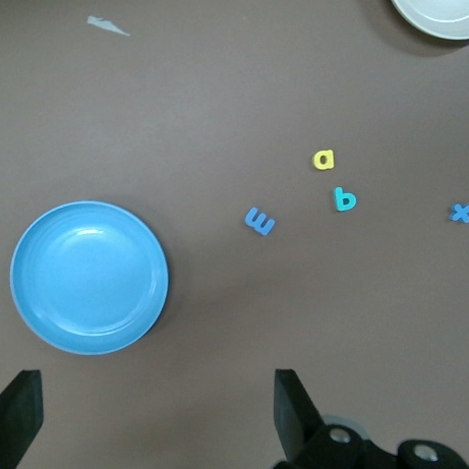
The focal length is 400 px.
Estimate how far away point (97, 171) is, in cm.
50.5
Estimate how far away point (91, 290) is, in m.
0.514
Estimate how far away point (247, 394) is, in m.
0.541
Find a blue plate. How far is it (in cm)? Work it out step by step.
Location: (90, 268)
Endpoints: (10, 278), (167, 278)
Size in pixels = 167 − 10 = 157 px
Actual size ≈ 19.8 cm
Distance = focal length × actual size ÷ size in pixels = 400 × 19.8 ÷ 157 = 50.4 cm
